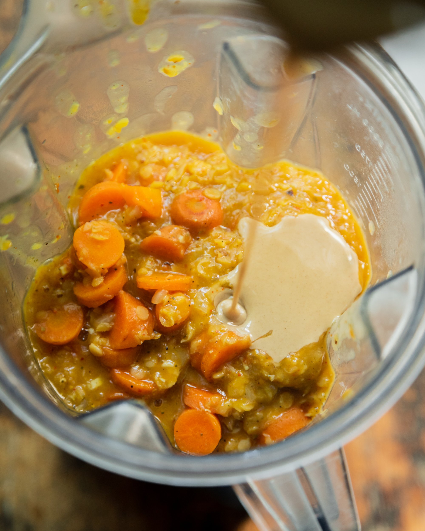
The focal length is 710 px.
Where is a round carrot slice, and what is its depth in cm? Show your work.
Location: (98, 245)
Endpoints: (87, 222), (109, 267)
Size in the image = √((109 − 87)² + (267 − 222)²) = 50 px
Physical size ≈ 1.8 cm
Distance = focal length × physical size ÷ size in the image = 710 × 1.8 ÷ 50 = 25.6 cm
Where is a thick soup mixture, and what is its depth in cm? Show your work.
Location: (173, 293)
Endpoints: (154, 134), (205, 453)
Size in the image = √((205 − 154)² + (453 − 134)²) = 323 px
Physical size ≈ 11.5 cm
Distance = focal length × physical size ÷ size in the image = 710 × 11.5 ÷ 323 = 25.3 cm
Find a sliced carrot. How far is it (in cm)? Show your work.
Location: (118, 201)
Endpoints: (80, 203), (161, 198)
Size in the image = √((161 − 80)² + (203 − 198)²) = 81 px
Physical size ≈ 3.0 cm
Distance = focal length × physical size ÷ size in the image = 710 × 3.0 ÷ 81 = 26.3 cm
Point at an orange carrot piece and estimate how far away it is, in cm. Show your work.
Location: (217, 350)
Endpoints: (190, 362), (248, 335)
Size in the image = √((248 − 190)² + (362 − 335)²) = 64 px
Physical size ≈ 2.2 cm
Distance = focal length × physical size ÷ size in the image = 710 × 2.2 ÷ 64 = 24.4 cm
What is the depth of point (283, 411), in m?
0.25
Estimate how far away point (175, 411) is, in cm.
24.7
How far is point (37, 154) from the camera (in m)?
0.25
